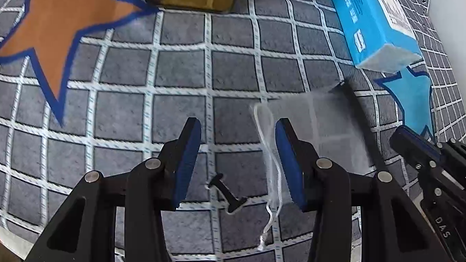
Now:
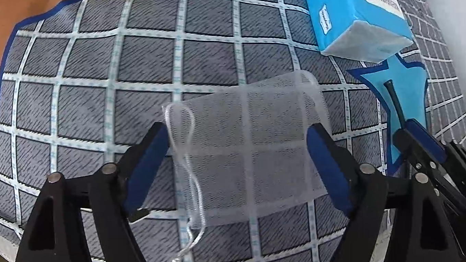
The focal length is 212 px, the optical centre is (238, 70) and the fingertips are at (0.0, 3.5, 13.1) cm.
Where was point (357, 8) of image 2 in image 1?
[385, 34]
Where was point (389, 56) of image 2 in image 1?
[402, 67]
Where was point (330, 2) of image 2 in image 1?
[364, 28]
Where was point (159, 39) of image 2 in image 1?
[242, 54]
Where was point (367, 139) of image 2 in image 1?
[390, 133]
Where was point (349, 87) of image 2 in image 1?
[376, 93]
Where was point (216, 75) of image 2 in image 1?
[289, 84]
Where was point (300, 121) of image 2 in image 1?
[347, 119]
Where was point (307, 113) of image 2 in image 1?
[350, 113]
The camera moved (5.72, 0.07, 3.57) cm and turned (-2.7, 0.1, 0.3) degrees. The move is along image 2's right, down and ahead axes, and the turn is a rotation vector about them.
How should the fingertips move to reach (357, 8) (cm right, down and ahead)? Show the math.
Same point in image 1: (385, 34)
Lens distortion: too large to triangulate
Estimated depth ≈ 12.6 cm
Right of the camera ≈ 8.3 cm
Down from the camera ≈ -4.3 cm
Offset = (right, down, depth) - fingertips = (8.3, -4.3, 12.6) - (0.0, 3.5, 13.1) = (8.3, -7.8, -0.5) cm
Between the fingers? no
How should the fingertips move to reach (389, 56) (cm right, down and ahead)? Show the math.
Same point in image 1: (402, 67)
Lens distortion: too large to triangulate
Estimated depth ≈ 17.3 cm
Right of the camera ≈ 15.2 cm
Down from the camera ≈ -1.4 cm
Offset = (right, down, depth) - fingertips = (15.2, -1.4, 17.3) - (0.0, 3.5, 13.1) = (15.2, -4.9, 4.2) cm
Between the fingers? no
